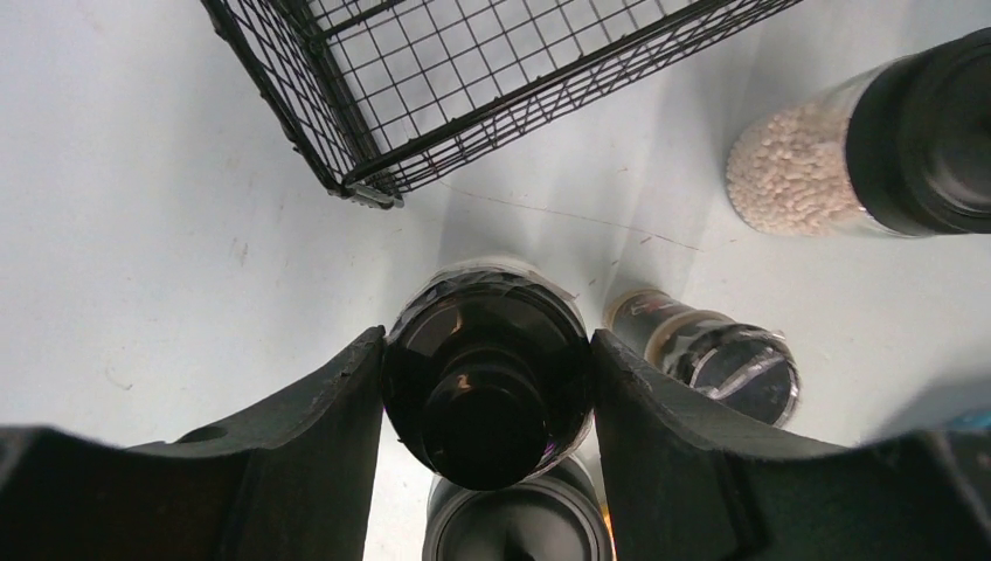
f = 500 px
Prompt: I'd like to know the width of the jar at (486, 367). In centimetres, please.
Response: About 5.5 cm

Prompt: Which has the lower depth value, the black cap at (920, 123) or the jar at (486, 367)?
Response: The jar

